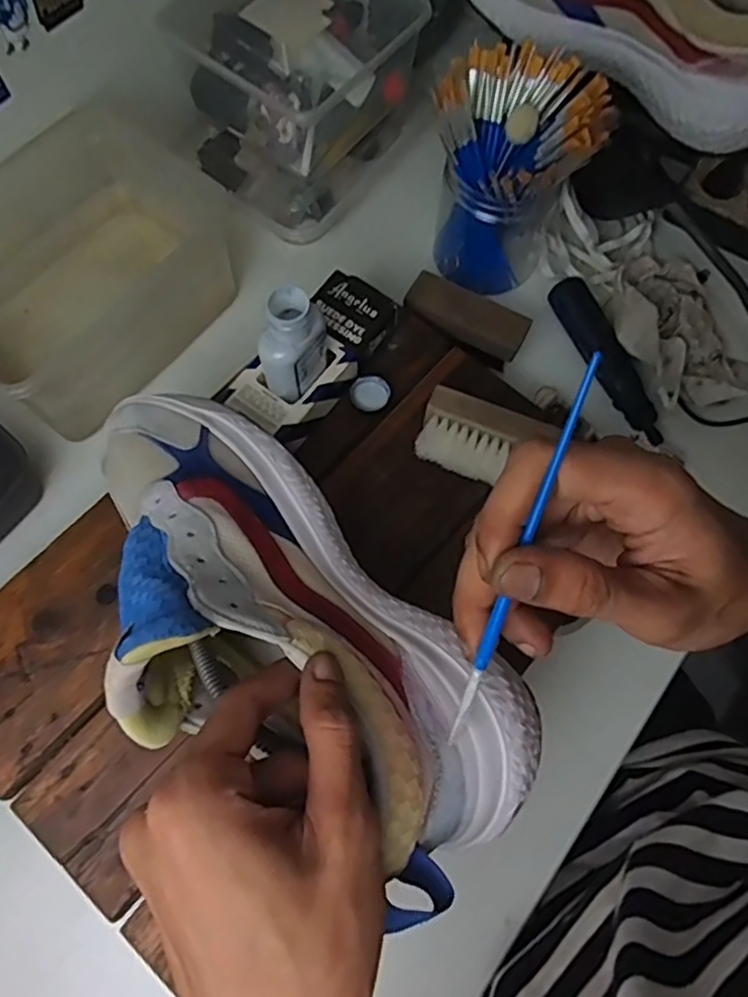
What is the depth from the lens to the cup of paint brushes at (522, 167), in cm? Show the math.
Edges: (504, 43), (504, 294)
Real size parallel to the image plane ≈ 19.2 cm
Size in the image = 294 − 43 = 251 px
Focal length ≈ 650 px
Distance = focal length × real size / size in the image = 650 × 19.2 / 251 = 49.7 cm
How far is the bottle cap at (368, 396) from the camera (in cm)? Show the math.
Edges: (349, 394), (391, 394)
Real size parallel to the image plane ≈ 3.0 cm
Size in the image = 391 − 349 = 42 px
Distance = focal length × real size / size in the image = 650 × 3.0 / 42 = 46.4 cm
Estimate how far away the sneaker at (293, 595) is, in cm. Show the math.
Edges: (106, 424), (511, 819)
Real size parallel to the image plane ≈ 25.3 cm
Size in the image = √((511 − 106)² + (819 − 424)²) = 566 px
Distance = focal length × real size / size in the image = 650 × 25.3 / 566 = 29.1 cm
